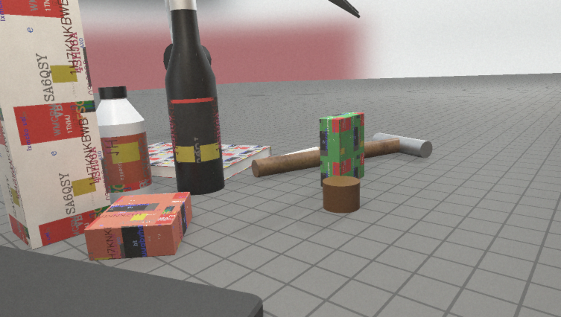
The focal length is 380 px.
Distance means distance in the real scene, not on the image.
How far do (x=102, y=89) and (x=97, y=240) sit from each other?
196 millimetres

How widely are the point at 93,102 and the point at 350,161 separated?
0.289m

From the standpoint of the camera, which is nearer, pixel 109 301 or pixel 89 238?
pixel 109 301

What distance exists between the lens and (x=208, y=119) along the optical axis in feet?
1.468

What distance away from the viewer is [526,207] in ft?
1.211

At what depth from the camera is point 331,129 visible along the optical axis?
0.442 meters

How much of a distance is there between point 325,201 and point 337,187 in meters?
0.023

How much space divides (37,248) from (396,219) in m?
0.324

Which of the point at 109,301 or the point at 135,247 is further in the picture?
the point at 135,247

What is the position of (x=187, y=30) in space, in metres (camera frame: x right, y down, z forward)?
(-0.106, -0.145, 0.432)

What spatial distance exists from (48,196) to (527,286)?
0.375m

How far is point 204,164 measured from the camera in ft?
1.486

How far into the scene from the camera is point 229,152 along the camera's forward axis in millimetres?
612

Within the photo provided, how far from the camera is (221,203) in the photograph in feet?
1.391

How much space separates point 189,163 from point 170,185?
7.4cm

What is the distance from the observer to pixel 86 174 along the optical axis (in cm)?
35.3

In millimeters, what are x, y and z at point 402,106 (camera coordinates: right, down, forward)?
(444, -191, 1380)

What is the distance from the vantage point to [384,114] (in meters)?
1.148

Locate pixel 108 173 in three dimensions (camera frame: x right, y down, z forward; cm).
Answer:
(-19.5, 1.6, 42.8)

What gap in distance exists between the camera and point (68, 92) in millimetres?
334

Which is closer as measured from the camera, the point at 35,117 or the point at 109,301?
the point at 109,301
